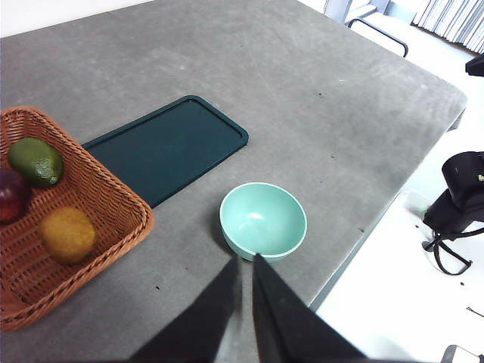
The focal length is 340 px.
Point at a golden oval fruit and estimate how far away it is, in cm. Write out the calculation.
Location: (68, 234)
Edges: (56, 210), (81, 260)
Apparent size = sqrt((81 - 56)^2 + (260 - 210)^2) = 56 px
True size: about 6.8 cm
Depth = focal length * true size / apparent size = 340 * 6.8 / 56 = 41.3 cm
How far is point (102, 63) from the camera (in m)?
0.703
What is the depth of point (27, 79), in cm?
63.2
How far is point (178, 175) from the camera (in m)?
0.546
